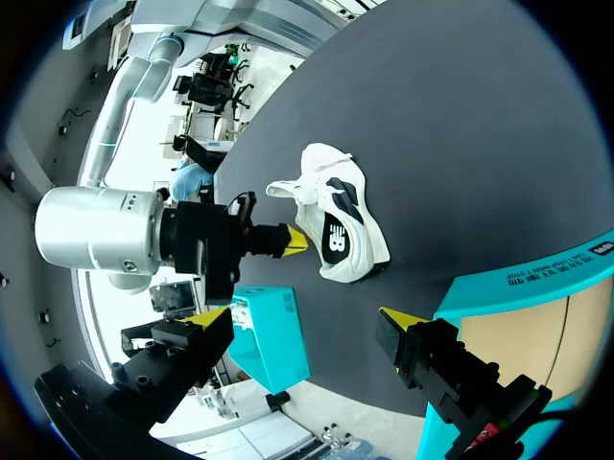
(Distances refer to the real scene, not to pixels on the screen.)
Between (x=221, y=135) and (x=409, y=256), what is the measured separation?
2654 millimetres

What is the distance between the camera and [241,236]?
0.726ft

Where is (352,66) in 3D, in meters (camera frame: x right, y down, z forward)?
(0.111, -0.393, 0.341)

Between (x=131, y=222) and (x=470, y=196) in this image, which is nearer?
(x=131, y=222)

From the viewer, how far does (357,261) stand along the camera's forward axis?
0.299 meters

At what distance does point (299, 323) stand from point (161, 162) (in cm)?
365.0

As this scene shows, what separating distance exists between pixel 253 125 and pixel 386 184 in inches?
24.27

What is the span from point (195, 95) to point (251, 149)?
2320 millimetres

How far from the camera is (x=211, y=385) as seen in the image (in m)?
2.151

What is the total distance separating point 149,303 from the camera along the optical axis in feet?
7.304

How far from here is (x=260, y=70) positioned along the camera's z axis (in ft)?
7.334

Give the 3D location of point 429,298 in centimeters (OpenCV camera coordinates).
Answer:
(20.3, 10.4, 27.4)

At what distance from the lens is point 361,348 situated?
1.247ft

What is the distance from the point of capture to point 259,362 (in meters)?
0.640

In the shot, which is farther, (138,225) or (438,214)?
(438,214)

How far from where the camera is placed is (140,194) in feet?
0.520

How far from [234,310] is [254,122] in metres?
0.715

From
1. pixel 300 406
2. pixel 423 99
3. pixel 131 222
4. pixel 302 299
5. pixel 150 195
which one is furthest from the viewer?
pixel 300 406

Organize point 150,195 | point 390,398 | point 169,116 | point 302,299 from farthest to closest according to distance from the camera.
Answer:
point 169,116, point 302,299, point 390,398, point 150,195

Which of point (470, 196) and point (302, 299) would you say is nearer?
point (470, 196)

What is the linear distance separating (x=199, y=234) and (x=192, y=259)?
3.2 cm

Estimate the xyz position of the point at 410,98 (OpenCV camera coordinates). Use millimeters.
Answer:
(188, -245, 265)

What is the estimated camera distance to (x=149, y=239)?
153 millimetres
